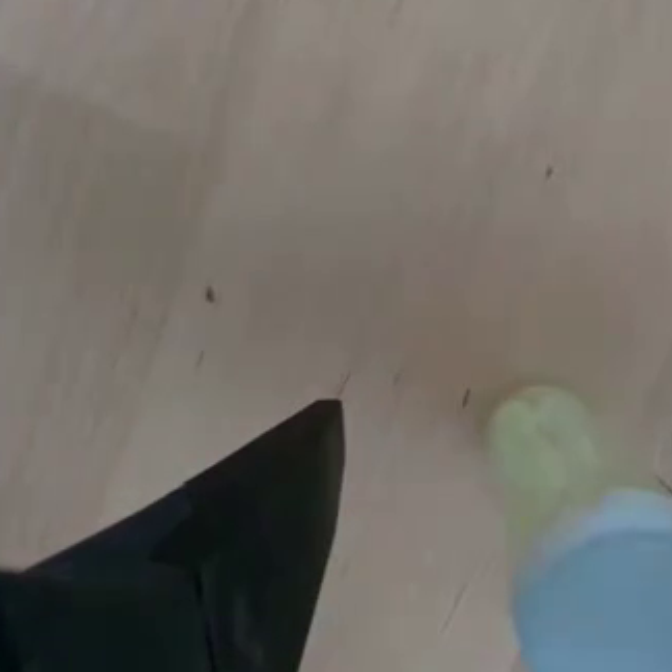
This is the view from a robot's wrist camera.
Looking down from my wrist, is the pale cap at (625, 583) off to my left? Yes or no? No
